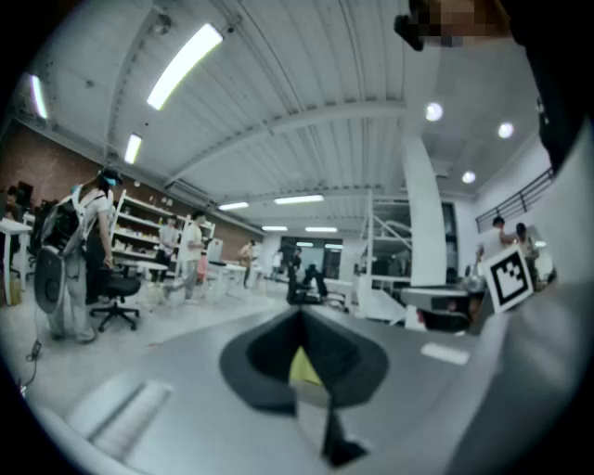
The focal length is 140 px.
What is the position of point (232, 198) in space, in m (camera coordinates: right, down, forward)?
(-2.236, -1.337, 4.343)

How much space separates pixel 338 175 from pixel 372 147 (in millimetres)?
937

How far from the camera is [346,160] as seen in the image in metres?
2.155

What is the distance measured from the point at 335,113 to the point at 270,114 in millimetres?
858

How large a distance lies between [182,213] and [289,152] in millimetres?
3985

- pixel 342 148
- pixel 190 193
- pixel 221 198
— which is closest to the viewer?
pixel 342 148

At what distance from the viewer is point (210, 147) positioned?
203.5cm

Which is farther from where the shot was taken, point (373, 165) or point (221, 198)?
point (221, 198)

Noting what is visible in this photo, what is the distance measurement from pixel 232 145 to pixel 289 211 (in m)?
3.405

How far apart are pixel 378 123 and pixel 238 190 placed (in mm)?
3666

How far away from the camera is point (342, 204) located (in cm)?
390.1

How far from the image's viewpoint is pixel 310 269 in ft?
12.790

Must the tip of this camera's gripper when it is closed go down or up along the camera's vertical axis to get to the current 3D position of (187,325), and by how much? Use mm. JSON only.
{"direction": "down", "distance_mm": 1139}

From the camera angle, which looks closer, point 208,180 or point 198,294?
point 198,294

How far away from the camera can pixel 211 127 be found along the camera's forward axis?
63.44 inches

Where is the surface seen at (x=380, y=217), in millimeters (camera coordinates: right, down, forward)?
(1174, -305, 1841)

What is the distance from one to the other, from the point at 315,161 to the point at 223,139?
1652 millimetres

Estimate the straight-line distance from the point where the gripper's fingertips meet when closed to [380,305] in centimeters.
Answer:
204.4

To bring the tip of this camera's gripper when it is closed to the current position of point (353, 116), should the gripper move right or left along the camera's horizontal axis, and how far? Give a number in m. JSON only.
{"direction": "right", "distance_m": 0.589}

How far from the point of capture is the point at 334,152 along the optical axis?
2.044m

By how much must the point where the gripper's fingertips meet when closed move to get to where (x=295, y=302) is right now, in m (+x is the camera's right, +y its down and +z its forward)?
(-0.065, 1.064, 2.175)

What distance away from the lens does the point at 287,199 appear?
3189 millimetres

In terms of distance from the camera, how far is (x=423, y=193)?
0.961 metres

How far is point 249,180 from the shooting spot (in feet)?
10.437

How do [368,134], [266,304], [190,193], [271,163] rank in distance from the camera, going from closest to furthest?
[368,134], [271,163], [266,304], [190,193]

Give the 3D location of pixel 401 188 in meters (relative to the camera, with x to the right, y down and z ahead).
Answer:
(2.228, -1.086, 2.540)

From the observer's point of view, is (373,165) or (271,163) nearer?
(373,165)
